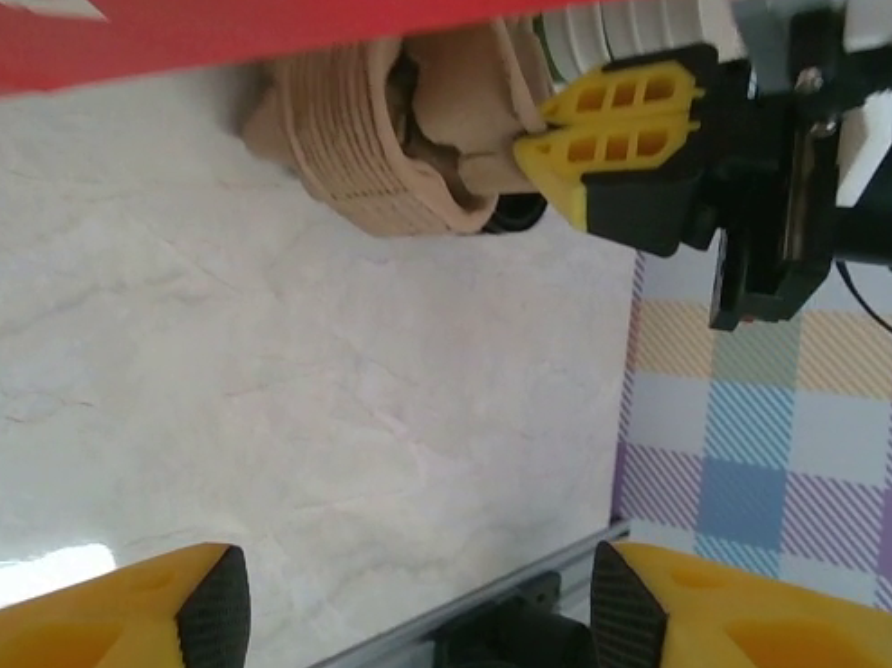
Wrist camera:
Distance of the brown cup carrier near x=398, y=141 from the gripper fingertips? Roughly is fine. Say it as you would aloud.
twenty centimetres
